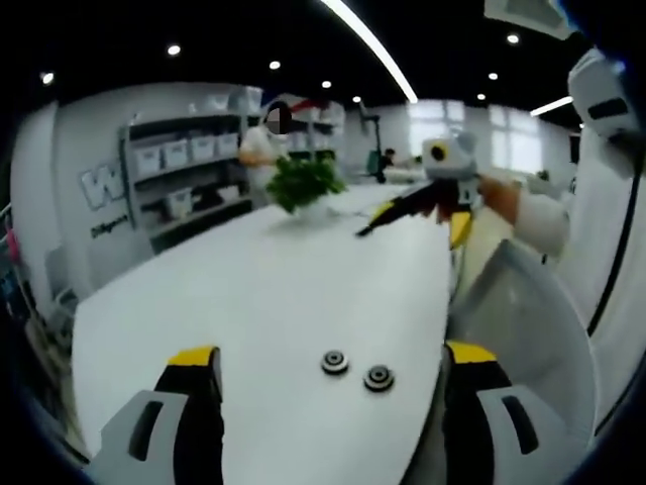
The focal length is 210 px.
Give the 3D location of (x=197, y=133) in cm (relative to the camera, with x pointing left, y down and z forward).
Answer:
(165.8, -145.6, 207.7)

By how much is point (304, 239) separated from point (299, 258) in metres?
0.154

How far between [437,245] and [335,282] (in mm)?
388

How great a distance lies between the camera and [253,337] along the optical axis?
0.371 meters

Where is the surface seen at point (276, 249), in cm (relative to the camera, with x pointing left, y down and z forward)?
(18.6, 0.2, 76.1)

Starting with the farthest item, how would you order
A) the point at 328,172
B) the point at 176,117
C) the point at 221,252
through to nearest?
the point at 176,117 > the point at 328,172 > the point at 221,252

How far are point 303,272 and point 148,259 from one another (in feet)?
3.414

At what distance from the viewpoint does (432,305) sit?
403 millimetres

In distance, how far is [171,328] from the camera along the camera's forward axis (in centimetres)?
38.5

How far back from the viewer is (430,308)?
15.63 inches

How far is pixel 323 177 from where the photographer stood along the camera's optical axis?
865 millimetres

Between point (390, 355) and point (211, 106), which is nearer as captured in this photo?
point (390, 355)

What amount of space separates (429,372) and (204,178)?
3042 mm

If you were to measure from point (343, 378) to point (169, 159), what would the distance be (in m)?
2.293

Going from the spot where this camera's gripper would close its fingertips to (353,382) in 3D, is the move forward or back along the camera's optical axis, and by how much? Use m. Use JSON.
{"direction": "forward", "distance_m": 0.157}

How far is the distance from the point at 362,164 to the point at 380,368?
525.9cm

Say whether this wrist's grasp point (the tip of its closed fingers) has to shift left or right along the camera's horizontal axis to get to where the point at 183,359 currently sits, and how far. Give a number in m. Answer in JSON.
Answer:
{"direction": "left", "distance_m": 0.073}

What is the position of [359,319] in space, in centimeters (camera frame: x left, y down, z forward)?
(-6.3, 13.9, 40.0)

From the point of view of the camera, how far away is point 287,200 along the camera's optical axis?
91.6 centimetres

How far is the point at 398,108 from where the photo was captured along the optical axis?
162.88 inches

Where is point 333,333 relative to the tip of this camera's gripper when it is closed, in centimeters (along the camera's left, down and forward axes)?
(-0.7, 9.8, 25.7)

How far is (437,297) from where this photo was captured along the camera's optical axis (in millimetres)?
423

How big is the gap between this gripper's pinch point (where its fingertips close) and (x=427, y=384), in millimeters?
240

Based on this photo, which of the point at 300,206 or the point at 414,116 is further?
the point at 414,116

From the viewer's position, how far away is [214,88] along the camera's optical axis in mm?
2109

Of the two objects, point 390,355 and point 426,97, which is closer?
point 390,355

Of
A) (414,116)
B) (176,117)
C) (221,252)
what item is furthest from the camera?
(414,116)
